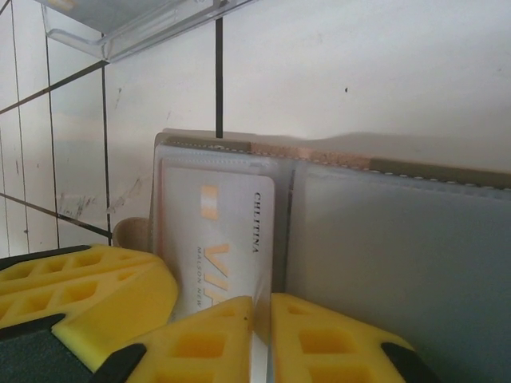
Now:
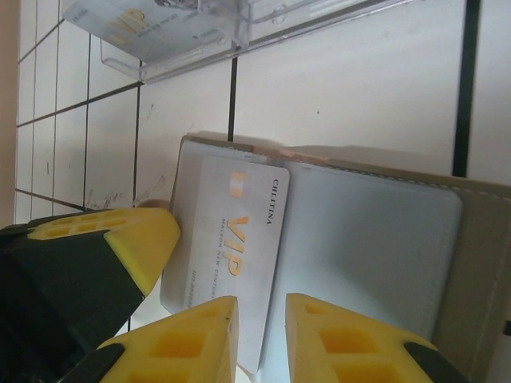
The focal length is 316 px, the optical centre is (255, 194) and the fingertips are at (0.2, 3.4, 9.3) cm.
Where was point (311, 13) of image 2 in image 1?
out of view
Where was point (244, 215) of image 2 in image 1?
[223, 241]
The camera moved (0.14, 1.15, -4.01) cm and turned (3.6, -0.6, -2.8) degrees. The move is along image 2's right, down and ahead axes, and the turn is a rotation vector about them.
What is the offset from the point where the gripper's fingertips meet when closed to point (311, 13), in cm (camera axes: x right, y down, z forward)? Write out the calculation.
Same point in image 1: out of view, so can't triangulate
Depth ≈ 12.5 cm
Right of the camera ≈ 2.3 cm
Down from the camera ≈ -7.3 cm
Offset = (right, down, depth) − fingertips = (2.3, -7.3, 12.5) − (0.2, 3.4, 9.3) = (2.1, -10.7, 3.2) cm
Would the fingertips close on that exact spot? no
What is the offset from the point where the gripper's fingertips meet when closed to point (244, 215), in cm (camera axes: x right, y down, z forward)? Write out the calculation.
Same point in image 1: (223, 241)
Lens distortion: small
Without the rotation = (223, 241) rotated by (-3.6, 0.6, 2.8) degrees = (223, 260)
Parallax in y = 260 − 215 = 45 px
Pixels from centre = 260 − 194 = 66 px
Depth = (focal length × move down − pixels from centre × move ahead) / parallax = (316 × 1.15 − 66 × (-4.01)) / 45 = (363.4 − (-264.66)) / 45 = 628.06 / 45 = 14.0 cm
Right of the camera = (x − centre x) × depth / focal length = (244 − 255) × 14.0 / 316 = -0.5 cm
Down from the camera = (y − centre y) × depth / focal length = (215 − 194) × 14.0 / 316 = 0.9 cm
Offset = (right, down, depth) − fingertips = (-0.5, 0.9, 14.0) − (0.2, 3.4, 9.3) = (-0.7, -2.5, 4.7) cm
Would the fingertips close on that exact spot? no
